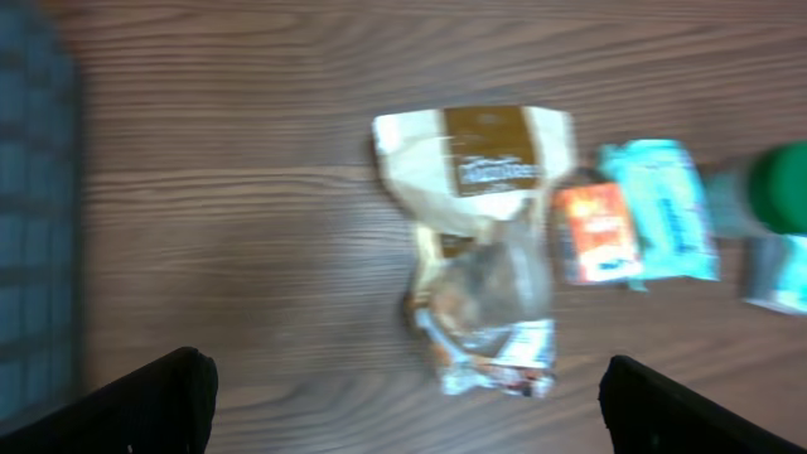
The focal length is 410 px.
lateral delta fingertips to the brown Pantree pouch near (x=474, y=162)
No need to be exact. right: 5cm
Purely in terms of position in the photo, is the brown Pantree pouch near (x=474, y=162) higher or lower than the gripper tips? higher
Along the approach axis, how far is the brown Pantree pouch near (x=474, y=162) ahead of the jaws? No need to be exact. 20cm
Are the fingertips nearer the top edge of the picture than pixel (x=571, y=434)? yes
